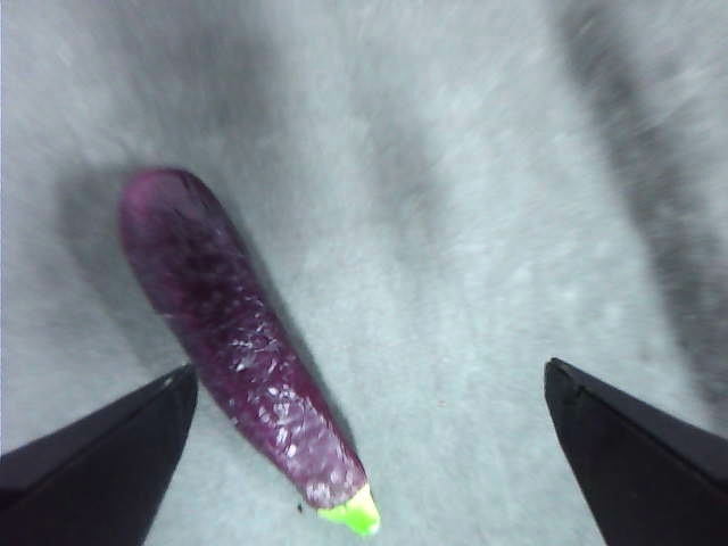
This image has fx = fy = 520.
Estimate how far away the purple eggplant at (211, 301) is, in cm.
20.4
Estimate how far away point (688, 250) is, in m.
0.287
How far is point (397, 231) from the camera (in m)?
0.246
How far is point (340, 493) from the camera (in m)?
0.205
